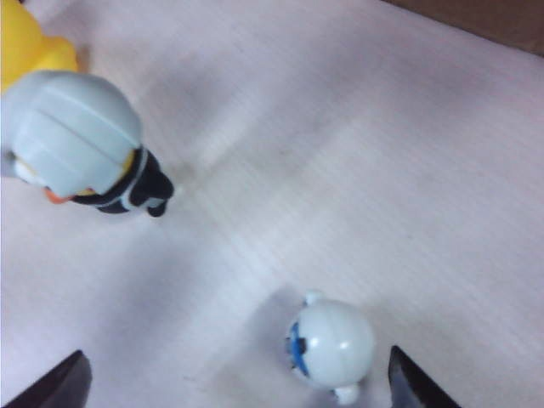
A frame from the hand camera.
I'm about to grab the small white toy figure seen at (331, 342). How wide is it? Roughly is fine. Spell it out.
two centimetres
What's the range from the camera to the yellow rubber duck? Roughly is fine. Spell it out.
fifteen centimetres
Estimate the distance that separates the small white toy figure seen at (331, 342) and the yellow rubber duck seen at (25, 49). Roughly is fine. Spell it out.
sixteen centimetres
